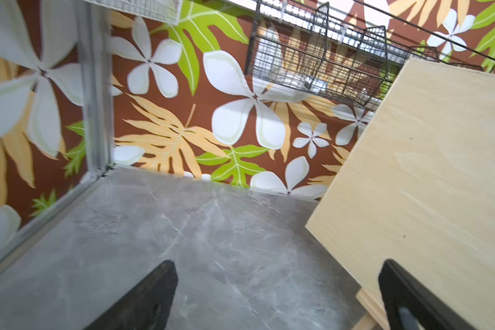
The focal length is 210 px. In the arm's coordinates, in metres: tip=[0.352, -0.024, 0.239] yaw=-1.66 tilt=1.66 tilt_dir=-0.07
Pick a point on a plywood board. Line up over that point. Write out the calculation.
Plywood board: pixel (450, 195)
Spot straight below the gripper: below the image
Offset right in the image ≈ 0.212 m
Offset up in the image ≈ 0.141 m
Image right, in the arm's axes = (cos(yaw), sin(yaw)) = (cos(-1.66), sin(-1.66)) = (-0.089, -0.996)
Image up, in the arm's axes = (-sin(yaw), cos(yaw)) = (0.996, -0.089)
Move = offset right · image right + offset up · image up = 0.212 · (-0.089, -0.996) + 0.141 · (0.996, -0.089) = (0.122, -0.224) m
New position = tip + move = (0.352, -0.024) + (0.122, -0.224) = (0.474, -0.248) m
Length of the move = √(0.122² + (-0.224)²) = 0.255 m
Lined up before the move (within 0.02 m)? 0.255 ≥ 0.02, so no
